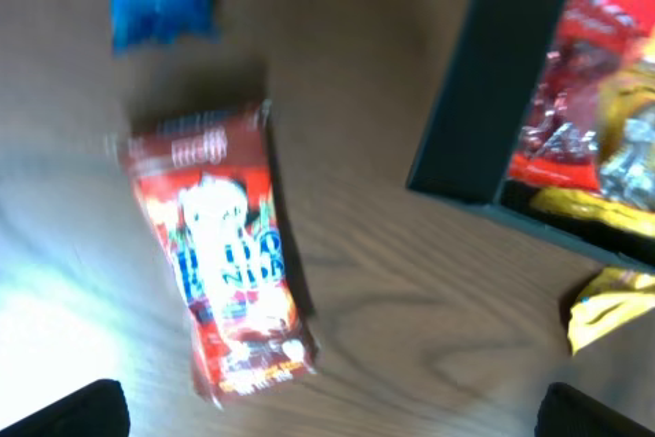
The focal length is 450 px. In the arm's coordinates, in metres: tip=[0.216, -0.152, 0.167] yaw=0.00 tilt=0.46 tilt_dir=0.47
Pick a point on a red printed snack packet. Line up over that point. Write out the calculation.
Red printed snack packet: at (195, 164)
Going straight down, the gripper lands at: (214, 254)
Error right in the image ≈ -0.007 m
Error up in the image ≈ 0.042 m
Image right, in the arm's axes = (cos(yaw), sin(yaw)) = (cos(0.00), sin(0.00)) = (1.000, 0.000)
Image up, in the arm's axes = (-sin(yaw), cos(yaw)) = (0.000, 1.000)
Move = error right × image right + error up × image up = -0.007 × (1.000, 0.000) + 0.042 × (0.000, 1.000) = (-0.007, 0.042) m
Target = tip + move = (0.216, -0.152) + (-0.007, 0.042) = (0.209, -0.110) m
Length of the move = √((-0.007)² + 0.042²) = 0.043 m
Lined up already (within 0.02 m)? 0.043 ≥ 0.02, so no
